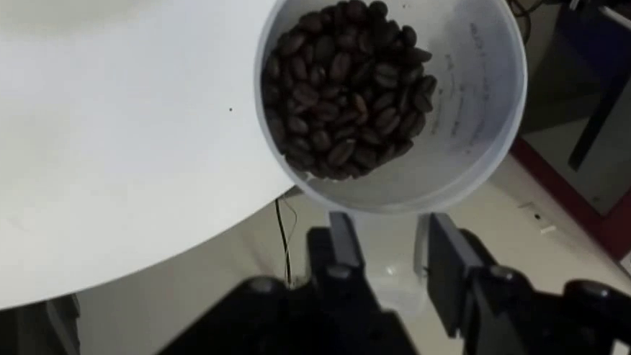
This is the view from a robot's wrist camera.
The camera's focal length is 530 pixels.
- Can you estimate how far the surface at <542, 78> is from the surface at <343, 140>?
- About 194.4 cm
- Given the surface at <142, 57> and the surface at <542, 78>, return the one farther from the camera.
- The surface at <542, 78>
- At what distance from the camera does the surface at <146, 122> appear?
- About 47.7 cm
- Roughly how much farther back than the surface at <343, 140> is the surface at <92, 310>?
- About 112.0 cm
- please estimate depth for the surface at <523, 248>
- About 172.8 cm
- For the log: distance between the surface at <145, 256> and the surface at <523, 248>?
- About 142.2 cm
